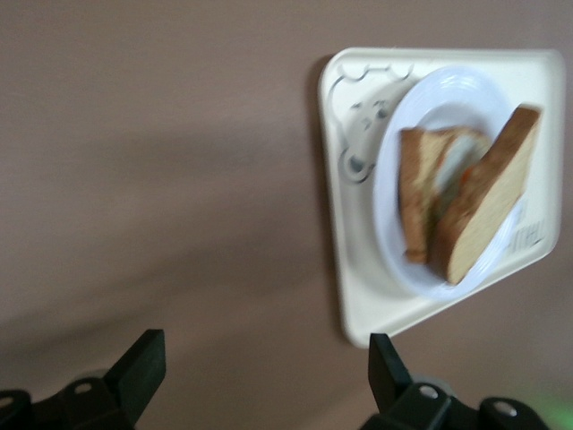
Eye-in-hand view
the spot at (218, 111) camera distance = 0.246 m
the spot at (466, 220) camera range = 0.288 m
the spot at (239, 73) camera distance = 0.250 m
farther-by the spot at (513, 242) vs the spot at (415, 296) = 0.079 m
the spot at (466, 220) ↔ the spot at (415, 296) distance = 0.117 m
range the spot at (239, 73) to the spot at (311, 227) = 0.134 m
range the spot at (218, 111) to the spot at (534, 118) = 0.266 m
